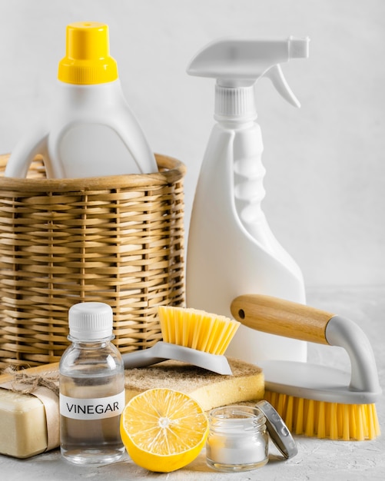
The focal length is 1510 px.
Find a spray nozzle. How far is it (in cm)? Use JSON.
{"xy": [247, 66], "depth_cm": 125.1}
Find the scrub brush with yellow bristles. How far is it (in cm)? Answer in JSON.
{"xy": [316, 382], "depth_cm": 118.8}
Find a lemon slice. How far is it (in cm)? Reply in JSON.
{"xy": [163, 429], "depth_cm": 110.1}
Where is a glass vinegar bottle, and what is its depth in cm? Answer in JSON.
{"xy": [91, 388], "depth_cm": 111.8}
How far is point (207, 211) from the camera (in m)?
1.283
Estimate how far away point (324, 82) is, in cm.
163.0
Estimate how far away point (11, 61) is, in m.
1.560
